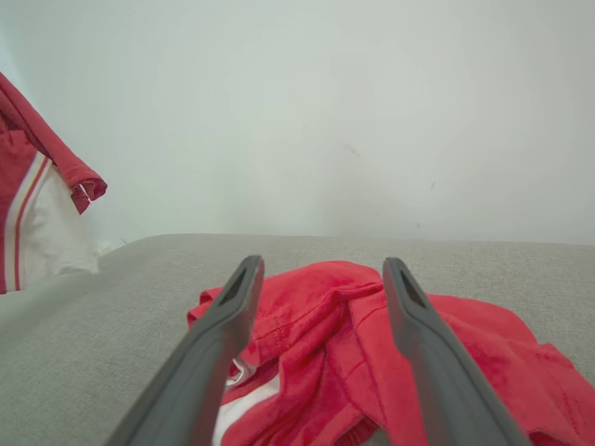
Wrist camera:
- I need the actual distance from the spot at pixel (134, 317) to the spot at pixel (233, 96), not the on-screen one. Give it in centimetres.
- 54.2 cm
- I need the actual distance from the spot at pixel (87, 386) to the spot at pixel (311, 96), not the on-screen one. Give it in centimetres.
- 58.1 cm
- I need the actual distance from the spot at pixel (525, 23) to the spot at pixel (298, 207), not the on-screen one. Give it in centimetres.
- 53.5 cm
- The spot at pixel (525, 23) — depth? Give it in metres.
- 0.438 m
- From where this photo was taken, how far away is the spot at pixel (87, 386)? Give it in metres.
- 0.247 m
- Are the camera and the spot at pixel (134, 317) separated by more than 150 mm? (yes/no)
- Yes
